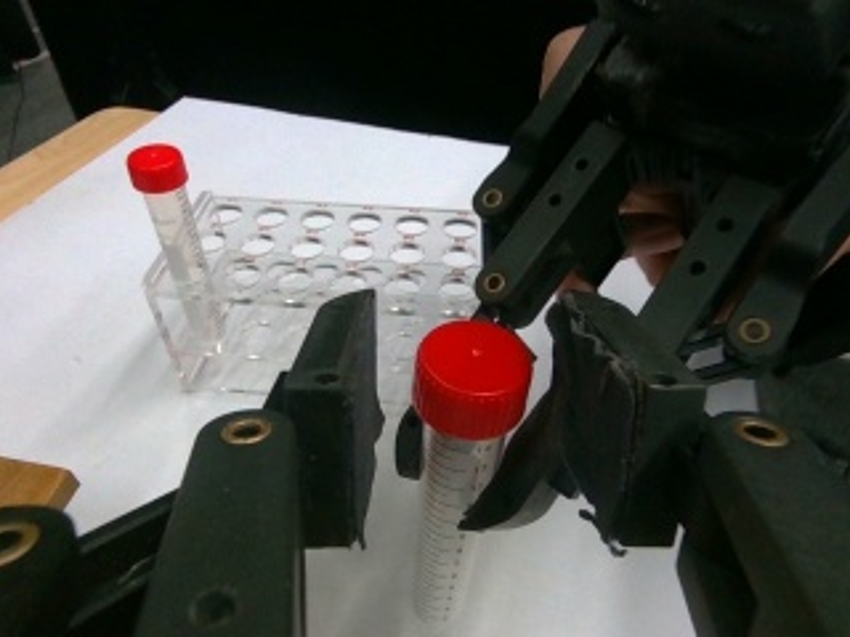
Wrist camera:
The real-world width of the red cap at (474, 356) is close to 0.020 m.
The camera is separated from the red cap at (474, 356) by 0.103 m.
